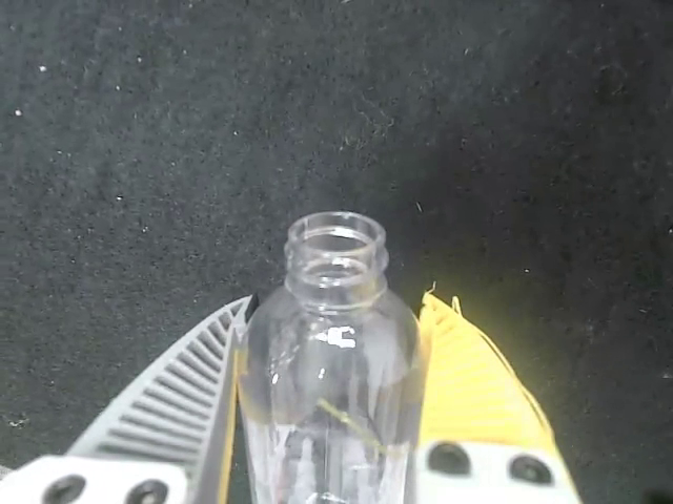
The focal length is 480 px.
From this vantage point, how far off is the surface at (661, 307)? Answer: Maybe 15.9 cm.
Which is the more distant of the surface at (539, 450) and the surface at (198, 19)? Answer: The farther one is the surface at (198, 19).
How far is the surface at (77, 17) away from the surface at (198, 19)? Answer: 3.5 cm
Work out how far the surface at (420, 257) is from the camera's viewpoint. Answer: Close to 15.6 cm.
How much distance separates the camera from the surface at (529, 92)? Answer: Its depth is about 13.6 cm.
